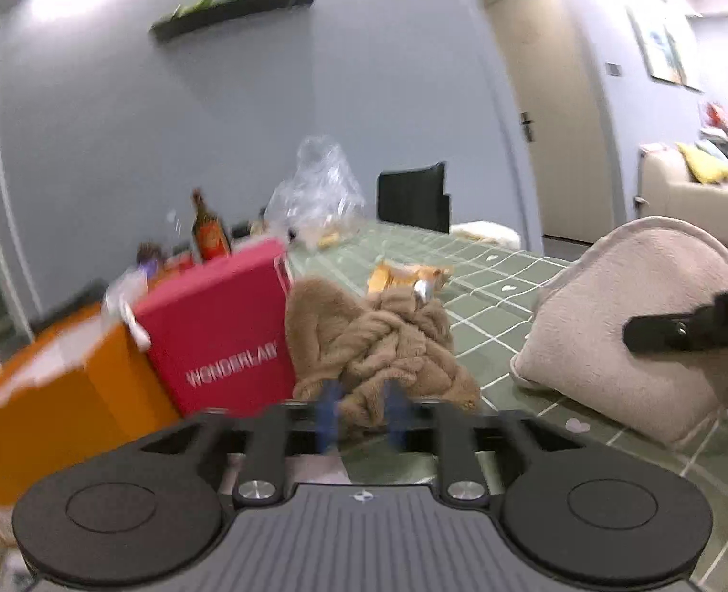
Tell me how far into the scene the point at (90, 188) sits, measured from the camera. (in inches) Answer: 35.4
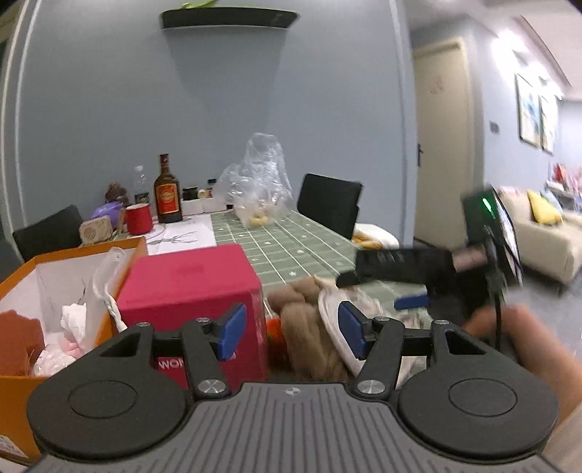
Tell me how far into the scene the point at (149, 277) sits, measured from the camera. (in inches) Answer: 8.4
